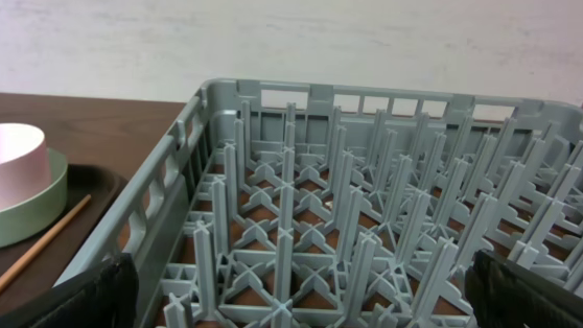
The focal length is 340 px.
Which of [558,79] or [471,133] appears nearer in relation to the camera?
[471,133]

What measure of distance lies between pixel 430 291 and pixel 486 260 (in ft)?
0.58

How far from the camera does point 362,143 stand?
46.4 centimetres

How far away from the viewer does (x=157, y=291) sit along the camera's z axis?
10.15 inches

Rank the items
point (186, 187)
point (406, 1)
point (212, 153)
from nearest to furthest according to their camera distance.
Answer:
point (186, 187) → point (212, 153) → point (406, 1)

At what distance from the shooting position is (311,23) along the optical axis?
546mm

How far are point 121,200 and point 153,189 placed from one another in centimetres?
5.1

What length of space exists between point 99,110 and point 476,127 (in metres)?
0.59

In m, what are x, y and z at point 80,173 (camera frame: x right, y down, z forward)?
(-0.249, 0.012, 0.403)

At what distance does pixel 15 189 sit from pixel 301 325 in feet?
0.84

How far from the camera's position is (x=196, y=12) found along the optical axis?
541 millimetres

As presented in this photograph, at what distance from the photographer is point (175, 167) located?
0.31 metres

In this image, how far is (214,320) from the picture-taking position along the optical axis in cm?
24.7

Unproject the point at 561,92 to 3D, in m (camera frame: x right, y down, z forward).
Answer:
(0.480, -0.127, 0.586)

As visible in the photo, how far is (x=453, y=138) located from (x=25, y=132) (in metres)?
0.49

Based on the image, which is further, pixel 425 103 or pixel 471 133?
pixel 425 103

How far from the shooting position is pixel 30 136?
312mm

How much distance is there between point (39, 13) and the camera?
54.3 centimetres

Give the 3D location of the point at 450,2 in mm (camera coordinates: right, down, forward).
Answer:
(252, -255, 522)

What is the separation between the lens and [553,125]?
441 millimetres

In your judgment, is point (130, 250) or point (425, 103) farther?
point (425, 103)

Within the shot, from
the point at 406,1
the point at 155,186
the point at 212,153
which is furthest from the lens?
the point at 406,1

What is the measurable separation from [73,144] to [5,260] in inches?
8.76
